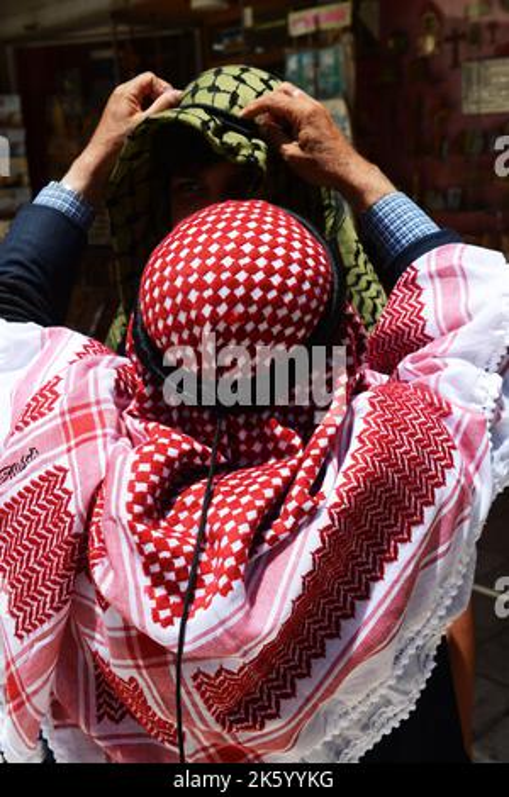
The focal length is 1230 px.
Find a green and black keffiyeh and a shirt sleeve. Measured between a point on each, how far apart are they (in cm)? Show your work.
Green and black keffiyeh: pixel (238, 148), depth ≈ 161.2 cm
Shirt sleeve: pixel (399, 236), depth ≈ 152.2 cm
Difference in the image plane ≈ 23.7 cm
Depth difference = 161.2 - 152.2 = 9.0 cm
Total distance = √(difference in the image plane² + depth difference²) = √(23.7² + 9.0²) = 25.4 cm
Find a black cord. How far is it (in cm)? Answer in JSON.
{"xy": [192, 584], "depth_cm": 120.5}
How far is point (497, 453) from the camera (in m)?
1.33
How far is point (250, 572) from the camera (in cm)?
122.6
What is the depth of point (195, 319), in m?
1.23
